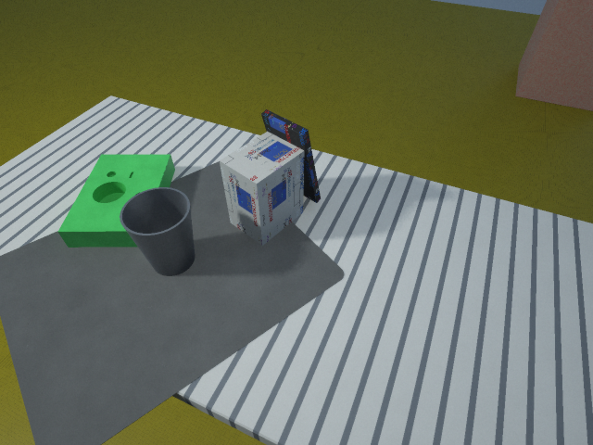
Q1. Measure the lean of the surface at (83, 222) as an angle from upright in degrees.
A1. ~90°

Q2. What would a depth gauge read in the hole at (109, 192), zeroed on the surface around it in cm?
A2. ~2.5 centimetres

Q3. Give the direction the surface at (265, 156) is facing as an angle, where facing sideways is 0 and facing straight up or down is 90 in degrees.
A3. ~90°

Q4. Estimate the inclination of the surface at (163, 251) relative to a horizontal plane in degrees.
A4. ~83°

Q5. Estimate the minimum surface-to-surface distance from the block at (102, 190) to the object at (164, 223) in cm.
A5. ~1.3 centimetres

